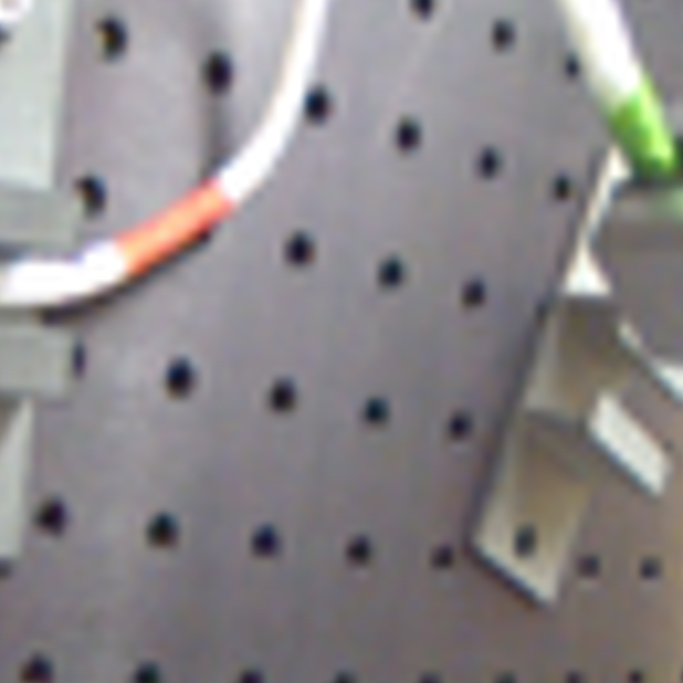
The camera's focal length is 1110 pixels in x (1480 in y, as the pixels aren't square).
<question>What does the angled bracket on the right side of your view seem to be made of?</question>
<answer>Metal, probably sheet metal</answer>
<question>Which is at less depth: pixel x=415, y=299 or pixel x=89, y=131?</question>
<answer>Pixel x=89, y=131.</answer>
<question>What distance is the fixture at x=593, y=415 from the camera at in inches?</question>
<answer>9.9 in.</answer>
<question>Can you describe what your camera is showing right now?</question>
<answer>A blurry close-up of a grey panel dotted with dark holes, with a white cable marked by an orange-red band on the left, and a metal bracket and a white and green cable-like piece on the right.</answer>
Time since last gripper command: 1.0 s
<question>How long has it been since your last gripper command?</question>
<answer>It has been 1.0 s since my last gripper command.</answer>
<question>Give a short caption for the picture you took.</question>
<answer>Cables and bracket on a perforated panel</answer>
